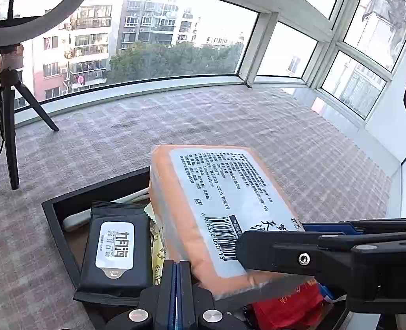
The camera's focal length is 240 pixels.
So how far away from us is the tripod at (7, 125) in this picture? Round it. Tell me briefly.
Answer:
27 cm.
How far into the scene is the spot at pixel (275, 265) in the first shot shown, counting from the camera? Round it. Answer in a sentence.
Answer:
That's 9 cm.
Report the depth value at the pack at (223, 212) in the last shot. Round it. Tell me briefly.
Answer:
Depth: 13 cm.
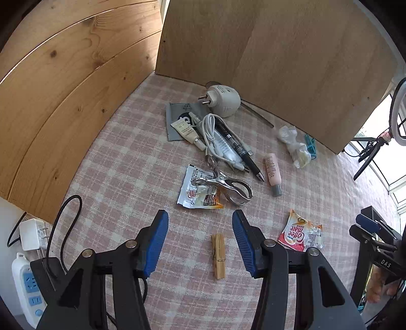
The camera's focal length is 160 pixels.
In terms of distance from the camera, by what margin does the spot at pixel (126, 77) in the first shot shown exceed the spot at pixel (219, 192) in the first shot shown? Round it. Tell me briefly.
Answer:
Estimated 47 cm.
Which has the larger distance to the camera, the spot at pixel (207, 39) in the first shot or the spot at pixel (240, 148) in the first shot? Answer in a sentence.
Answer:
That would be the spot at pixel (207, 39) in the first shot.
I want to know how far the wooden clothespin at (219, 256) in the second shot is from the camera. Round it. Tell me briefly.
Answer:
Around 17 cm.
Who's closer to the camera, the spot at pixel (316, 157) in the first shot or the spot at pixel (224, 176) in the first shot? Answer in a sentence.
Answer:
The closer one is the spot at pixel (224, 176) in the first shot.
